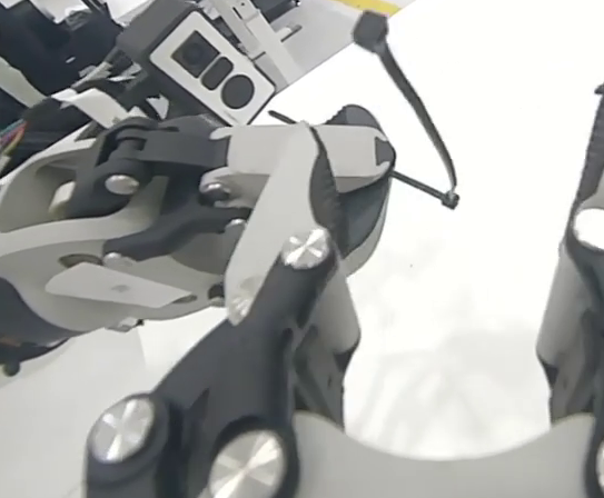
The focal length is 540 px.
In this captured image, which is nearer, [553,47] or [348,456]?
[348,456]

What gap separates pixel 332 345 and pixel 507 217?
0.928ft

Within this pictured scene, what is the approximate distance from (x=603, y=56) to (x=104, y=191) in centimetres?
40.1

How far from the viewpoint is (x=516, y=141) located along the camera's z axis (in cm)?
37.4

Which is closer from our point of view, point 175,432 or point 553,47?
point 175,432

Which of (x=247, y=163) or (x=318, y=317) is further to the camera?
(x=247, y=163)

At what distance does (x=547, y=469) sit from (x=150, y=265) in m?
0.151

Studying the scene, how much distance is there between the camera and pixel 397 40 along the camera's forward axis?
558 millimetres

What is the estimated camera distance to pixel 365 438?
1.038ft

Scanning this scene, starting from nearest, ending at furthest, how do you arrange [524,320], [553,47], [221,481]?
[221,481]
[524,320]
[553,47]

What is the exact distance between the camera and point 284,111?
1.929 ft

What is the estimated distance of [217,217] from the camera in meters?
0.177

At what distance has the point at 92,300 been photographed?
0.214 metres

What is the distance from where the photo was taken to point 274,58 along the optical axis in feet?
5.079

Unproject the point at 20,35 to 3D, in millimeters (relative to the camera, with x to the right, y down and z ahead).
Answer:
(-934, -754, 1945)

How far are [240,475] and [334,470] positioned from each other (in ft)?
0.035

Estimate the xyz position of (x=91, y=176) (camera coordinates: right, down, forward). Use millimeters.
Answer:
(-66, -26, 191)

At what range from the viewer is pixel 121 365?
1.602m

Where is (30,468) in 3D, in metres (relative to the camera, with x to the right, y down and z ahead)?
(-0.588, 0.483, 1.553)

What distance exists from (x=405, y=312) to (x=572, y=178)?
15.2 centimetres

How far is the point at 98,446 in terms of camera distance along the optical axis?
84mm

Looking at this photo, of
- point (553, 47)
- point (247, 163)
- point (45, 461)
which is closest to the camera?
point (247, 163)

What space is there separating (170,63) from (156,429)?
200 mm
